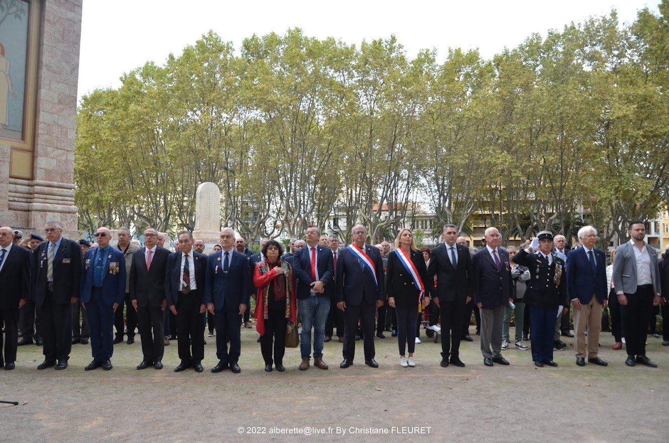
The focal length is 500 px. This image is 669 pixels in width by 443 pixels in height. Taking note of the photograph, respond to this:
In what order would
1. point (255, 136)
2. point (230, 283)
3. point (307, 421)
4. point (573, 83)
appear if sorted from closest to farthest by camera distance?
1. point (307, 421)
2. point (230, 283)
3. point (573, 83)
4. point (255, 136)

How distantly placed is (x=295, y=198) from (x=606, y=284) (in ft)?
76.9

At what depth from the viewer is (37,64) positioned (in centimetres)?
1186

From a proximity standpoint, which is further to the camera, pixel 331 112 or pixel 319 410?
pixel 331 112

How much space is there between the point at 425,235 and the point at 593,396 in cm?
6234

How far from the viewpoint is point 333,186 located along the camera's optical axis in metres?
32.0

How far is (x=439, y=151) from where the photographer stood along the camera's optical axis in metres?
28.5

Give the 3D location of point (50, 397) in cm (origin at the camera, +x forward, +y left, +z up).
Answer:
(547, 313, -194)

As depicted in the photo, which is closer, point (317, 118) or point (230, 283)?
point (230, 283)

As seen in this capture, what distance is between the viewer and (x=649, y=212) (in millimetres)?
28547

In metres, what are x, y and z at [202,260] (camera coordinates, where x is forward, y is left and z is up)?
(7.06, 1.87, -0.55)

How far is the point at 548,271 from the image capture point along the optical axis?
7426 millimetres

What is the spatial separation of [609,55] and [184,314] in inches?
1064

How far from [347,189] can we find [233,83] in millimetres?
9765

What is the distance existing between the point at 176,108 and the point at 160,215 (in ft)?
28.1

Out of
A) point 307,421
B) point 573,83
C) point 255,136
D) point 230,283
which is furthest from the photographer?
point 255,136

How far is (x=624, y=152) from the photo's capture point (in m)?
25.2

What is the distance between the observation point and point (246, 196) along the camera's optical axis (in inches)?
1426

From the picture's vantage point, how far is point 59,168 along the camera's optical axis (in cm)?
1207

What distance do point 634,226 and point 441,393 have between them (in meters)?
4.22

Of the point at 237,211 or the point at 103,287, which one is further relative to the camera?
the point at 237,211

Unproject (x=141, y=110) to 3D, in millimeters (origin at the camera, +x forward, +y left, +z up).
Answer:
(29219, 11359, 6522)

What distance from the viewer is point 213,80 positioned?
29.5m
